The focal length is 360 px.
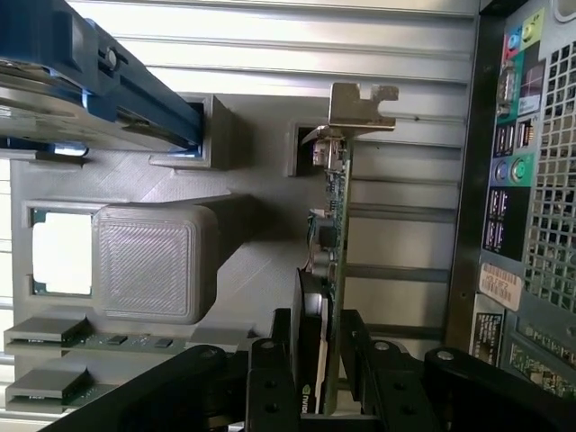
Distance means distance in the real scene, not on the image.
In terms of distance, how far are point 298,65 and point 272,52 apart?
0.018 m

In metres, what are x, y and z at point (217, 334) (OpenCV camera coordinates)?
(-0.044, 0.071, 0.221)

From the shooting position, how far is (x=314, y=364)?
14.9 centimetres

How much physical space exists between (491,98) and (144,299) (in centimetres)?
20.9

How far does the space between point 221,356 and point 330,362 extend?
6.3 cm

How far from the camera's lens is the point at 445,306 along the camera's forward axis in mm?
221

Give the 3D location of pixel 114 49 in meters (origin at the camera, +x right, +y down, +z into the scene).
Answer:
(-0.048, -0.048, 0.098)

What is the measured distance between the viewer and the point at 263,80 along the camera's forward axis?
223mm

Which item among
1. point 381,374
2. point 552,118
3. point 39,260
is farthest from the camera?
point 39,260

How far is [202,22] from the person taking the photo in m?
0.221

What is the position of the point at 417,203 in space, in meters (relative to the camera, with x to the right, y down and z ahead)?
(0.083, -0.010, 0.226)

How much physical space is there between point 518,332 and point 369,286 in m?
0.088

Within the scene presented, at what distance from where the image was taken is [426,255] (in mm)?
229

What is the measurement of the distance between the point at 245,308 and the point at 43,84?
0.559ft

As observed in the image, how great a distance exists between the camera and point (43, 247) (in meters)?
0.214

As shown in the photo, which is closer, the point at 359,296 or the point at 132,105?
the point at 132,105

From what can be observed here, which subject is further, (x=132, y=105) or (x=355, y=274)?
(x=355, y=274)

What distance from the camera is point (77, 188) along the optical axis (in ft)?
0.738

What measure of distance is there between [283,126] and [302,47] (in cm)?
5.2

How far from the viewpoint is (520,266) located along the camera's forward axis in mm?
172

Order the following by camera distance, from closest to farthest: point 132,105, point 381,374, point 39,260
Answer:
point 381,374 < point 132,105 < point 39,260

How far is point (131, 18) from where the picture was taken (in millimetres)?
223

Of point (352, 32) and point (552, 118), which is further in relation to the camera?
point (352, 32)
